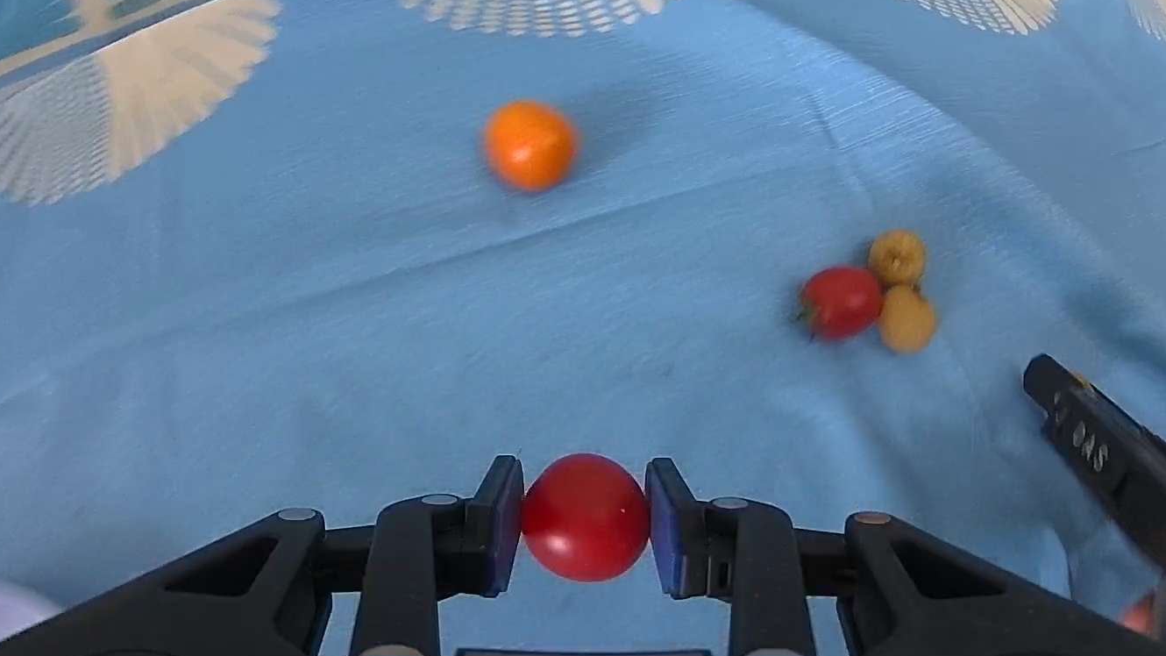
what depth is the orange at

25.2 cm

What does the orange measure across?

3.9 cm

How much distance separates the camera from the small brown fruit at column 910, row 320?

23.7 cm

